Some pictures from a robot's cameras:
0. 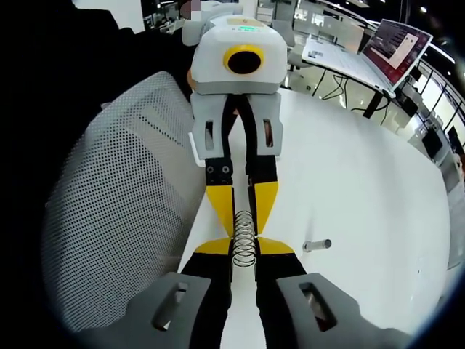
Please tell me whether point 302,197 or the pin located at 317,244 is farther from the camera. point 302,197
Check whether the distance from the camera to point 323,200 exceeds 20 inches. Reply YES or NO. NO
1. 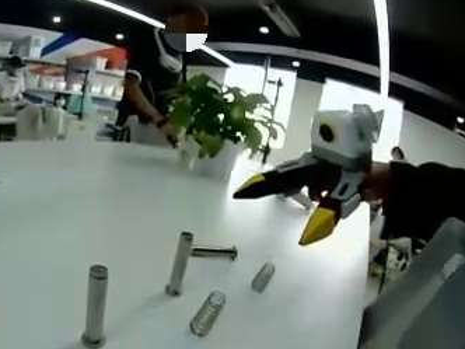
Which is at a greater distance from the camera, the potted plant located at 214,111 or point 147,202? the potted plant located at 214,111
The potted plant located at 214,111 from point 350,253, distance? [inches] 21.5 inches
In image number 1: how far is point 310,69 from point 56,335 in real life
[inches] 210.5 inches
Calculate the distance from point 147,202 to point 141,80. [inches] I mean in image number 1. 47.6 inches
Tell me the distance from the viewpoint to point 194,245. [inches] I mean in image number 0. 7.7 inches
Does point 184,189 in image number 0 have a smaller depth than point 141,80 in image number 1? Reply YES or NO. YES
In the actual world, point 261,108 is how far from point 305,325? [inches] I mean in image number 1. 28.4 inches
